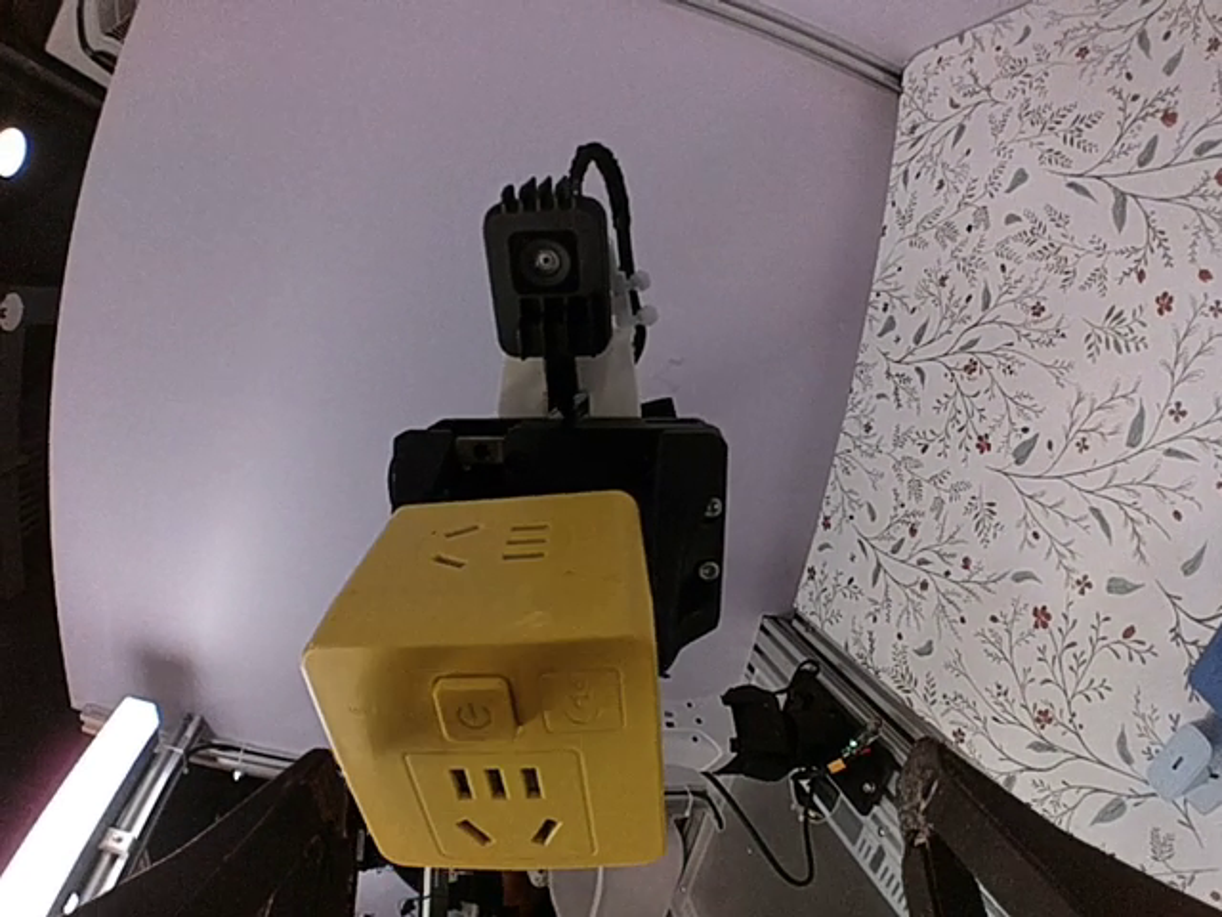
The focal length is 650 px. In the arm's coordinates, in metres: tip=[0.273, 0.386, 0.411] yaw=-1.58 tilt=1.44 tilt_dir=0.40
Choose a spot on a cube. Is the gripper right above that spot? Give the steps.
Cube: at (501, 679)
Spot straight below the gripper: right of the image
Offset right in the image ~ 0.005 m (measured parallel to the ground, though from here the point appears left of the landing spot)
Offset up in the image ~ 0.016 m
Image right, in the arm's axes = (cos(yaw), sin(yaw)) = (cos(-1.58), sin(-1.58)) = (-0.009, -1.000)
Image up, in the arm's axes = (-sin(yaw), cos(yaw)) = (1.000, -0.009)
Move = offset right * image right + offset up * image up = 0.005 * (-0.009, -1.000) + 0.016 * (1.000, -0.009) = (0.016, -0.005) m
Goal = tip + move = (0.273, 0.386) + (0.016, -0.005) = (0.289, 0.381) m
Length of the move = sqrt(0.016**2 + (-0.005)**2) = 0.017 m
Lined up (within 0.02 m)? 0.017 < 0.02, so yes
